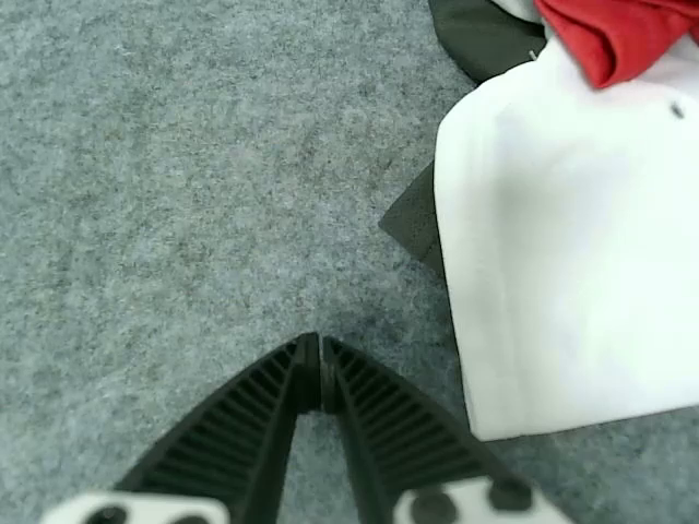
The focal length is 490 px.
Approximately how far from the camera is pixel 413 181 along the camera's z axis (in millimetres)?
175

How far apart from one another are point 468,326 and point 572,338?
0.094 ft

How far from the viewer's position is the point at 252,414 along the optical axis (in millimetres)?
102

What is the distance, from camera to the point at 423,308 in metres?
0.162

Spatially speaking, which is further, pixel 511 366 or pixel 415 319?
pixel 415 319

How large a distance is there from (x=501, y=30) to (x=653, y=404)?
0.138 meters

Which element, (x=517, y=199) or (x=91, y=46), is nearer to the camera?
(x=517, y=199)

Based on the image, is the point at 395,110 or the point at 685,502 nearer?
the point at 685,502

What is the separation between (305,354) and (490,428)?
58 mm

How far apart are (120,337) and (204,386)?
0.105ft

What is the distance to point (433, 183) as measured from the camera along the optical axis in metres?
0.175

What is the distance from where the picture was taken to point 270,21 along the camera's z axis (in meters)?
0.196

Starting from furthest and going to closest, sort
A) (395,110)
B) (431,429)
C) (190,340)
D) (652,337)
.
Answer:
1. (395,110)
2. (190,340)
3. (652,337)
4. (431,429)

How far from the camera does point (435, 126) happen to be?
182 mm

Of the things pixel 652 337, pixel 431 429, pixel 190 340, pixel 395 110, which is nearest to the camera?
pixel 431 429

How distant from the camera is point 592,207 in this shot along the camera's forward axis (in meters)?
0.142

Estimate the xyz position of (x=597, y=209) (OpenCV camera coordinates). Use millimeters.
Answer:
(72, -15, 142)

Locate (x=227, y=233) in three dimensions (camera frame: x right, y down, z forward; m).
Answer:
(-0.041, -0.010, 0.169)

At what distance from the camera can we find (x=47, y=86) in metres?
0.185

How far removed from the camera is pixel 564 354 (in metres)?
0.137

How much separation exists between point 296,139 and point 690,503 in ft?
0.560

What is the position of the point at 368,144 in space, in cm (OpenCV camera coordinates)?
(0.8, -4.3, 17.9)

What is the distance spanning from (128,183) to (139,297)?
0.042 m
